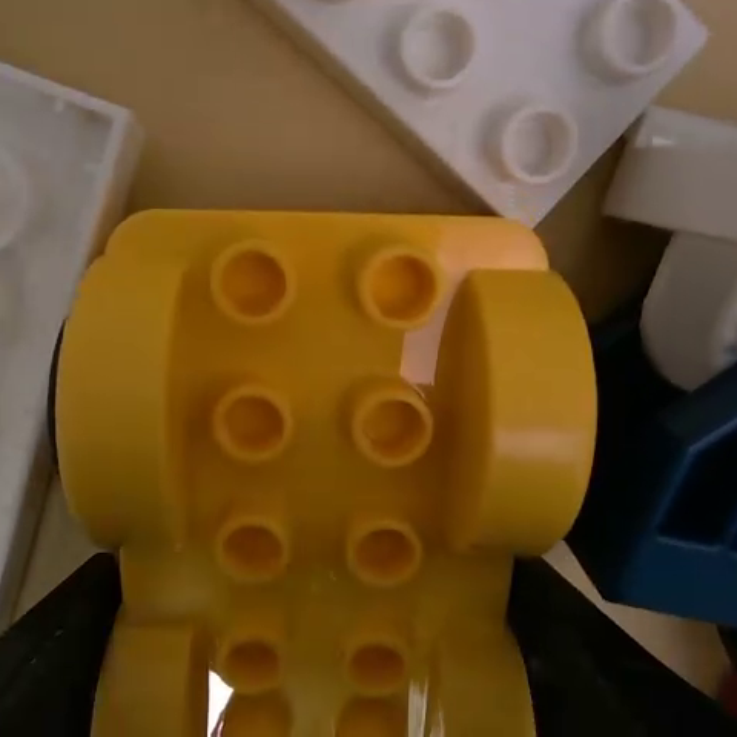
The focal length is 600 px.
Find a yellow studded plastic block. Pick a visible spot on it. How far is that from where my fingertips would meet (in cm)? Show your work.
Where the fingertips would meet: at (300, 591), depth ~ 9.5 cm
Yellow studded plastic block: at (317, 430), depth ~ 7.1 cm
Ahead = object depth - fingertip depth = 7.1 - 9.5 = -2.4 cm
Right of the fingertips ~ 0.2 cm
Down from the fingertips ~ -2.8 cm
Distance = sqrt(ahead**2 + right**2 + down**2) = sqrt((-2.4)**2 + 0.2**2 + (-2.8)**2) = 3.7 cm
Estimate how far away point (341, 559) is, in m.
0.075
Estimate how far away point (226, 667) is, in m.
0.077
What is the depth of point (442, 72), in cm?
7.5
